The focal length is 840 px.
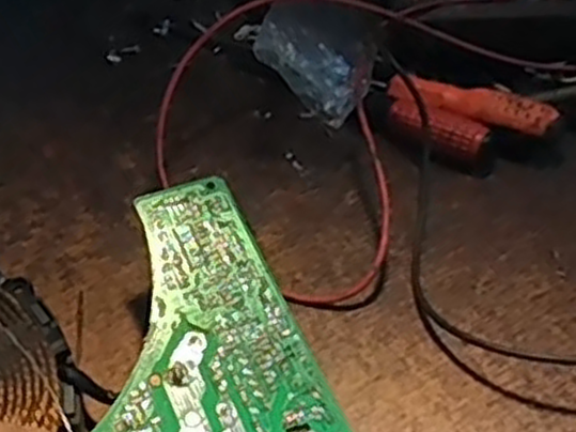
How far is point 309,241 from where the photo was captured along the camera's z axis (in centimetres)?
42.9

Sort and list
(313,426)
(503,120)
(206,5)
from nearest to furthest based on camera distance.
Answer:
1. (313,426)
2. (503,120)
3. (206,5)

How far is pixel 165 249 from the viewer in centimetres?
35.2

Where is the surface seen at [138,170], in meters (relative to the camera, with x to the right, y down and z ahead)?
(-0.083, -0.025, 0.460)

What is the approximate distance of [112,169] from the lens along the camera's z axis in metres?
0.462

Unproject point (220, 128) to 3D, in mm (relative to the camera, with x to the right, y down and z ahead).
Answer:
(-40, -51, 487)

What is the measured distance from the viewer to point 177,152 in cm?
47.0

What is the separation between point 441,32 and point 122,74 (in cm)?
19.7

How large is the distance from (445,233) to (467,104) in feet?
0.273

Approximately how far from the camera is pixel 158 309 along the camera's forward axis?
340 mm

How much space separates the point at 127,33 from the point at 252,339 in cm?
29.0

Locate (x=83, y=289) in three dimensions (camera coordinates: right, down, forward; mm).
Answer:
(-99, 35, 399)

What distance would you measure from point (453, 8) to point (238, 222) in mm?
209

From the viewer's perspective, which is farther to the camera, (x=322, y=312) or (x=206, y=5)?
(x=206, y=5)

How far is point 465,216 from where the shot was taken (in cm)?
44.5

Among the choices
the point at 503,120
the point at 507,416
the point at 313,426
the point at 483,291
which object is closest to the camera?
the point at 313,426

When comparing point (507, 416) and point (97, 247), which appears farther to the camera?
point (97, 247)

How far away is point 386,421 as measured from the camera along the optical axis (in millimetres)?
358

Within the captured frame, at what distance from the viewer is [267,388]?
1.097 feet

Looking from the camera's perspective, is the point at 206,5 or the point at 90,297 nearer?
the point at 90,297

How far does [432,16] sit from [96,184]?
0.214 metres

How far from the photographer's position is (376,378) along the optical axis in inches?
14.71

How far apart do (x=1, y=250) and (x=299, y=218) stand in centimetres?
15.4
